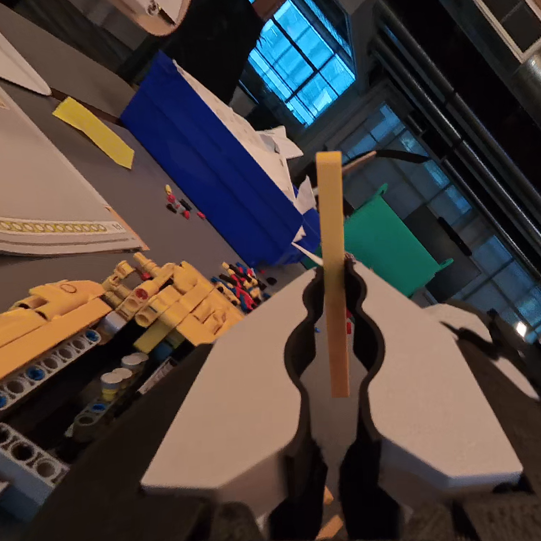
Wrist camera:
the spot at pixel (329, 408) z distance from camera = 16 in
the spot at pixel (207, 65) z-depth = 58 in
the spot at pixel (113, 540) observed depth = 2 in
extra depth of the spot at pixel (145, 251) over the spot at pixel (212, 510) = 12 in
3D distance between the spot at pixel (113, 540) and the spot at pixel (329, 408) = 15 in
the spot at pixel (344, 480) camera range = 12 in
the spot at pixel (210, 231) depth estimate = 21 in
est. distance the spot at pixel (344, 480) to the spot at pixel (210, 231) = 14 in
